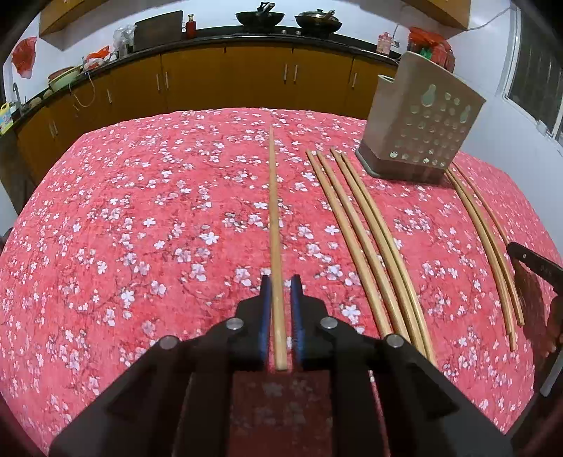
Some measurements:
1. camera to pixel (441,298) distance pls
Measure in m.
0.128 metres
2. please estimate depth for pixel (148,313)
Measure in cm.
10.7 centimetres
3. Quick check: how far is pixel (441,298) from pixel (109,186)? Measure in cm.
32.6 centimetres
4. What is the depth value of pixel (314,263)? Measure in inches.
5.6 inches
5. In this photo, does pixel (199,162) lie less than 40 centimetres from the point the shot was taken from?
yes
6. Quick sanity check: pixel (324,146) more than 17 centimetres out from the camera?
yes
